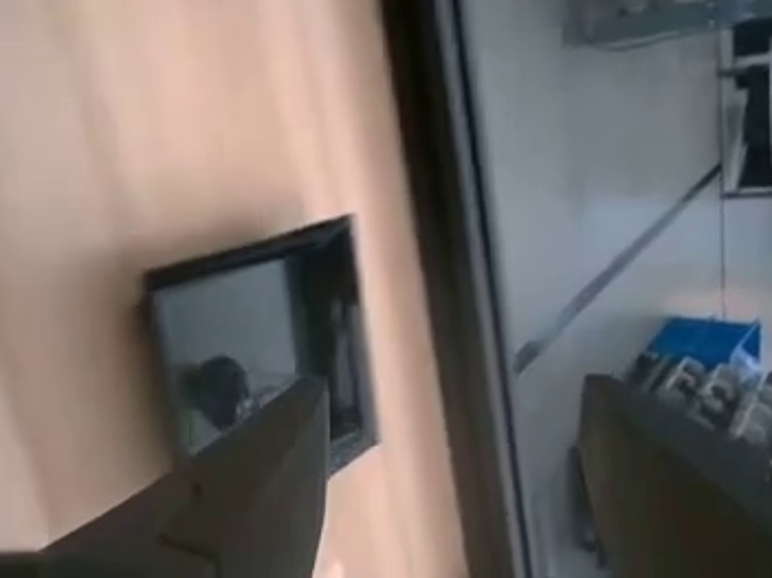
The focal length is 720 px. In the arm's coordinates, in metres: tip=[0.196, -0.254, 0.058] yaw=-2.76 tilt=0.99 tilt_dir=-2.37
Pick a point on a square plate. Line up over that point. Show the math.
Square plate: at (256, 330)
Going straight down, the gripper lands at: (184, 365)
Gap right in the picture ≈ 0.022 m
Gap up in the picture ≈ 0.005 m
Picture right, in the arm's axes = (cos(yaw), sin(yaw)) = (cos(-2.76), sin(-2.76)) = (-0.928, -0.372)
Picture up, in the arm's axes = (-sin(yaw), cos(yaw)) = (0.372, -0.928)
Move = gap right × picture right + gap up × picture up = 0.022 × (-0.928, -0.372) + 0.005 × (0.372, -0.928) = (-0.019, -0.013) m
New position = tip + move = (0.196, -0.254) + (-0.019, -0.013) = (0.177, -0.267) m
Length of the move = √((-0.019)² + (-0.013)²) = 0.023 m
Already lined up (within 0.02 m)? 0.023 ≥ 0.02, so no
